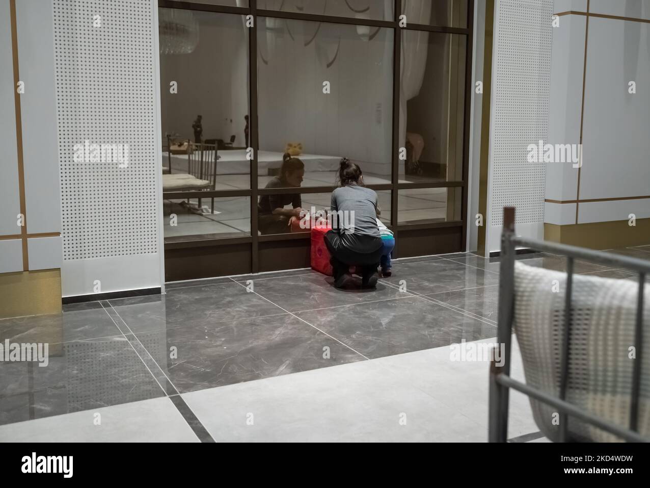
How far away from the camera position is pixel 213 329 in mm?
5573

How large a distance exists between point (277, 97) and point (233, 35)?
80 cm

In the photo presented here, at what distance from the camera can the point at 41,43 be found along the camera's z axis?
18.6 ft

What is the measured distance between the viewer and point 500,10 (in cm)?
806

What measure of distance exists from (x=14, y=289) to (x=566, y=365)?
198 inches

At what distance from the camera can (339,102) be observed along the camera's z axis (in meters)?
7.76

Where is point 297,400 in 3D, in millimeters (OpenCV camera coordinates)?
(-172, 967, 4141)

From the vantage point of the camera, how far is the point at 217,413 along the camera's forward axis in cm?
395

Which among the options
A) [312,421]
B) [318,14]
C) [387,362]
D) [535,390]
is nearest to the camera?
[535,390]

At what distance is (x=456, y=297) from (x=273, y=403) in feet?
10.0

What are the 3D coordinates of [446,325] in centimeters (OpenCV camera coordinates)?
(104, 70, 572)

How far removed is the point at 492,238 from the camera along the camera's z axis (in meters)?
8.48

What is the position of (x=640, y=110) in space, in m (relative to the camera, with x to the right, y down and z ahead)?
(4.22, -1.78, 8.94)

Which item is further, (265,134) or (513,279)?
(265,134)

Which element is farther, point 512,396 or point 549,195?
point 549,195

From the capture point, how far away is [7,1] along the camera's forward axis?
548cm

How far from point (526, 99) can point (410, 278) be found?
2.91 meters

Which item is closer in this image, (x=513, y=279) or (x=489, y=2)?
(x=513, y=279)

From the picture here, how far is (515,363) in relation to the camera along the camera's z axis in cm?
483

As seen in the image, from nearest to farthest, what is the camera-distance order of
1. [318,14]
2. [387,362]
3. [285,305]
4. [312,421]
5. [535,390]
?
[535,390]
[312,421]
[387,362]
[285,305]
[318,14]

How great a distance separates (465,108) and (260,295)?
3.78 metres

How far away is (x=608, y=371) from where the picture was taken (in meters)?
2.32
